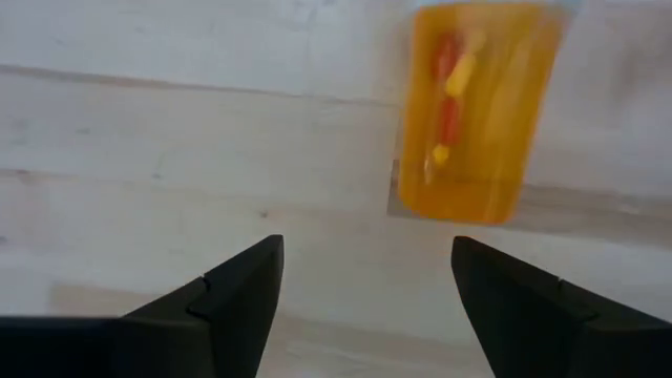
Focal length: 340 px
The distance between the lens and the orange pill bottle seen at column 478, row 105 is 4.8 inches.
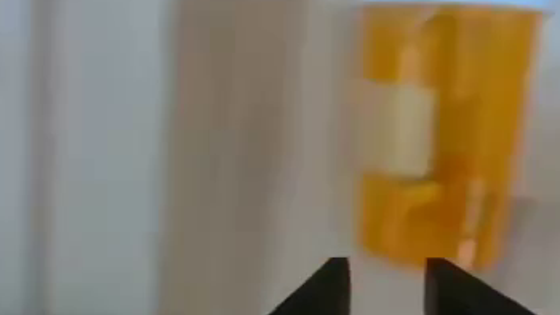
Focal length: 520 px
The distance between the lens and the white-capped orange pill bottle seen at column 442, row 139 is 5.1 inches.
